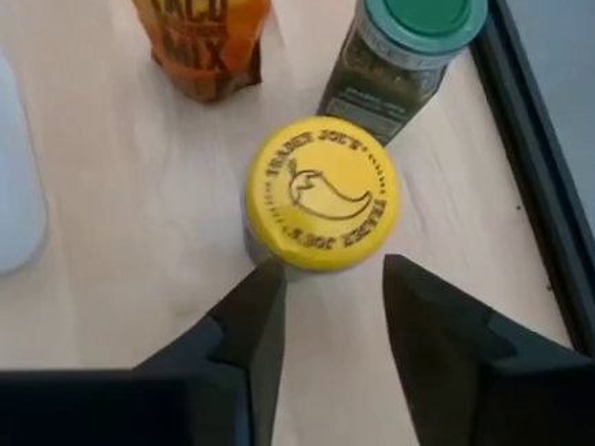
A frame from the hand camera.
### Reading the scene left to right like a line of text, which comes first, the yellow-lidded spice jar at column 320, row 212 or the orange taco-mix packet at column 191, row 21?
the orange taco-mix packet

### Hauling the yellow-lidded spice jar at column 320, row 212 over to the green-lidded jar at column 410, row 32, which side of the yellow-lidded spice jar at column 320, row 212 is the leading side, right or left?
right

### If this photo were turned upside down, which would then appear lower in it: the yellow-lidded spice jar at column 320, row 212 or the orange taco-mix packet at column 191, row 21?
the orange taco-mix packet

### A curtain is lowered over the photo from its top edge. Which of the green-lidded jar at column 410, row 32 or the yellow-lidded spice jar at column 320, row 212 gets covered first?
the green-lidded jar

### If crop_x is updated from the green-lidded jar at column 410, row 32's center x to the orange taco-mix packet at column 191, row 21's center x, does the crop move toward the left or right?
left

